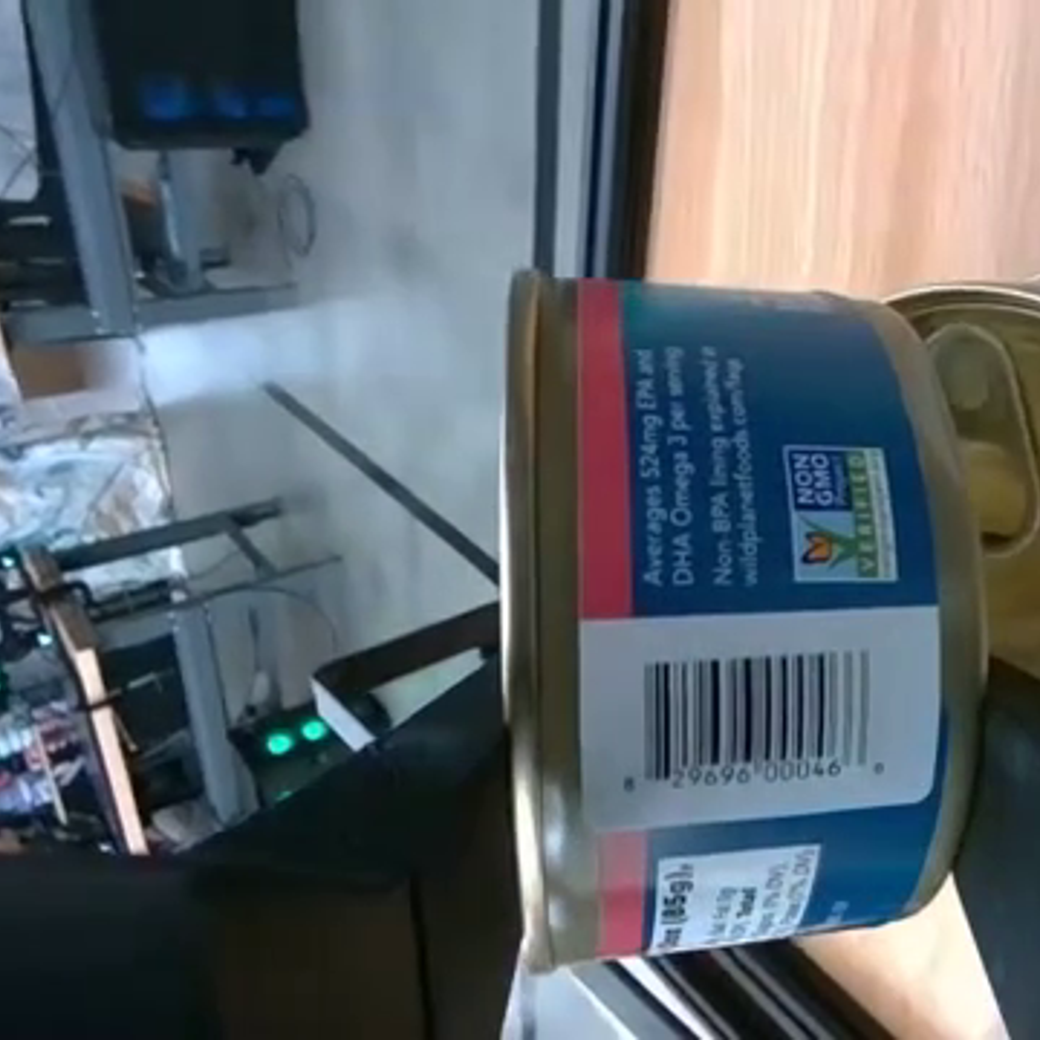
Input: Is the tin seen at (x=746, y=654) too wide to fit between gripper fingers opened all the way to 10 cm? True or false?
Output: False
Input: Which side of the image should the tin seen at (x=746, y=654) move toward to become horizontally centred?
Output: Left
